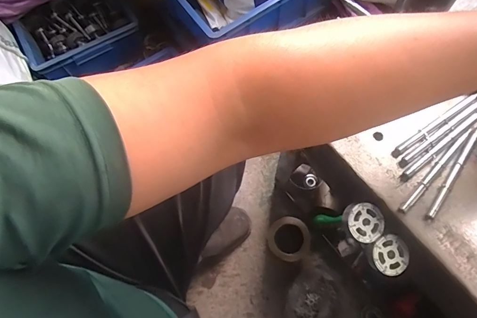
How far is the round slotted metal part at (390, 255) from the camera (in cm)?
48.2
